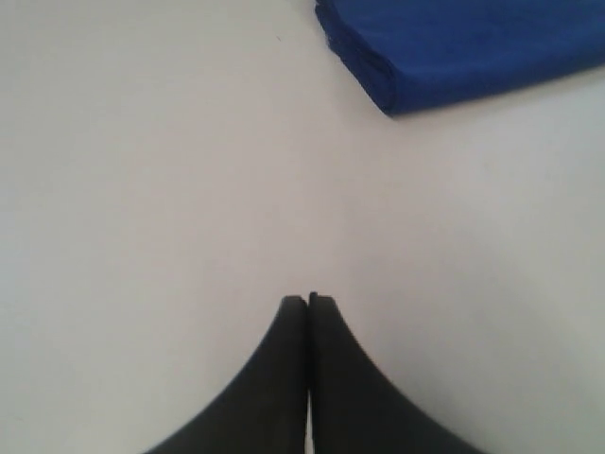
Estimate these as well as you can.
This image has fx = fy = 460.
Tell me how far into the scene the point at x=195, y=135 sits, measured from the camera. 31.3 centimeters
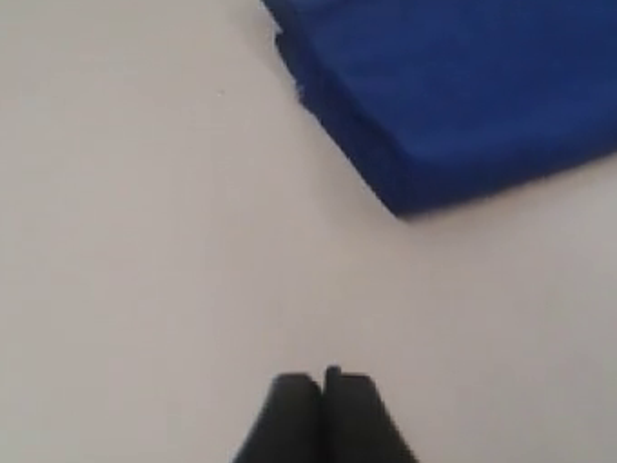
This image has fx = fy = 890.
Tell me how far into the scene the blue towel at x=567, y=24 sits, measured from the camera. 45.7 centimeters
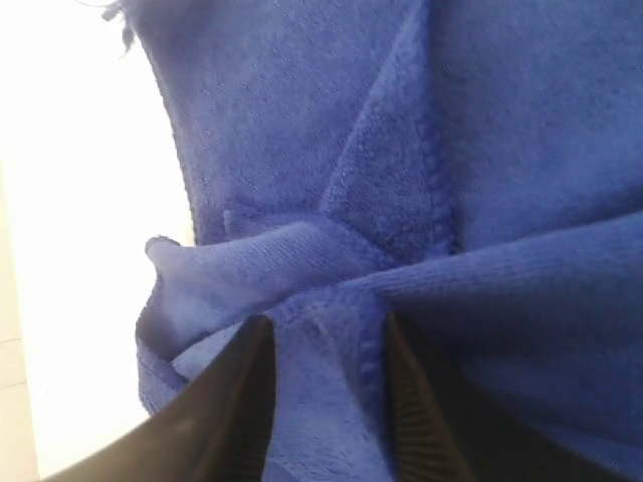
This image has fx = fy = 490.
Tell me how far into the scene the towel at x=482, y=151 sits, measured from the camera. 11.8 centimeters
